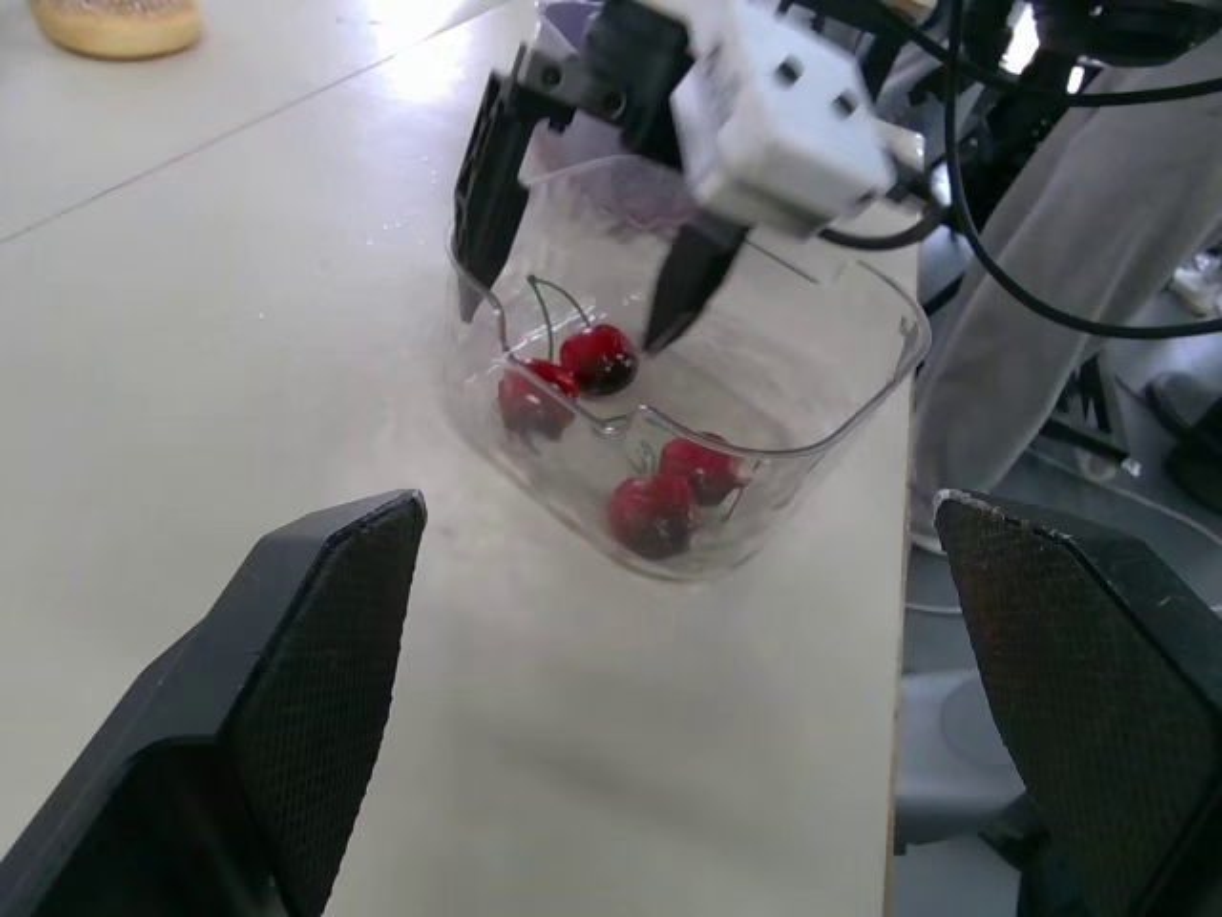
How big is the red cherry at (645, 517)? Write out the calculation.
Actual size: about 3.1 cm
Edges: (608, 517), (695, 517)
Size in pixels = 695 - 608 = 87 px
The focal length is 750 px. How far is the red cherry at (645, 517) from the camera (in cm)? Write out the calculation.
Distance = focal length * actual size / size in pixels = 750 * 3.1 / 87 = 26.7 cm
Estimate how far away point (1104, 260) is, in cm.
92.8
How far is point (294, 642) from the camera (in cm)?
6.4
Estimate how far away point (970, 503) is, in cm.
9.3
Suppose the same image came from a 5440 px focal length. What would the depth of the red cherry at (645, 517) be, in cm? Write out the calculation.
Distance = focal length * actual size / size in pixels = 5440 * 3.1 / 87 = 193.8 cm
